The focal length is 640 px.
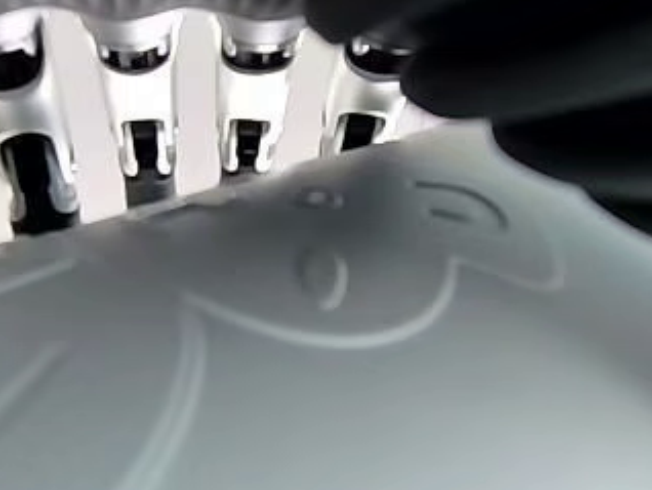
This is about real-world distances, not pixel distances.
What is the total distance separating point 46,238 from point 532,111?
0.212ft

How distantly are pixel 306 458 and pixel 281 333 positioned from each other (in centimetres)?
1.4

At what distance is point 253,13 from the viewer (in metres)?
0.091

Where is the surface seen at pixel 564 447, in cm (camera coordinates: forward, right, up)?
(8.6, 2.9, -2.5)

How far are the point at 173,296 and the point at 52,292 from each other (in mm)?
15

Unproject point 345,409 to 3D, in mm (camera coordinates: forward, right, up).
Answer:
(77, 2, -19)

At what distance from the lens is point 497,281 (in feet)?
0.282

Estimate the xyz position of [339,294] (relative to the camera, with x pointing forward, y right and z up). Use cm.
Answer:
(8.2, 0.2, -0.6)

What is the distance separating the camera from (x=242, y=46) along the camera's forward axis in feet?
0.399

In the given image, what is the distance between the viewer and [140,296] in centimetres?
7.9

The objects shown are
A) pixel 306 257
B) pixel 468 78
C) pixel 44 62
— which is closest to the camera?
pixel 468 78

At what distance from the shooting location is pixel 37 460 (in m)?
0.063

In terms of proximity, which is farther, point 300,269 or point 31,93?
point 31,93

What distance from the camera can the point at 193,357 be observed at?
74 mm

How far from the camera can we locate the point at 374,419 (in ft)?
0.256

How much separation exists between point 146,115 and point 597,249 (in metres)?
0.094

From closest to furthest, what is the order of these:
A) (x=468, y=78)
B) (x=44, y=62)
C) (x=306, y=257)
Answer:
(x=468, y=78) → (x=306, y=257) → (x=44, y=62)

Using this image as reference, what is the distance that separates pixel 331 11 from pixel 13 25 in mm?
51

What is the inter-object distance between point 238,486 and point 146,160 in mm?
102

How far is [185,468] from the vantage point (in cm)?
6.8

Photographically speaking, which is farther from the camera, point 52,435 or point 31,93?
point 31,93

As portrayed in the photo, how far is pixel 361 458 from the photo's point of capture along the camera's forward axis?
76mm

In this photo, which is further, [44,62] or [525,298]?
[44,62]
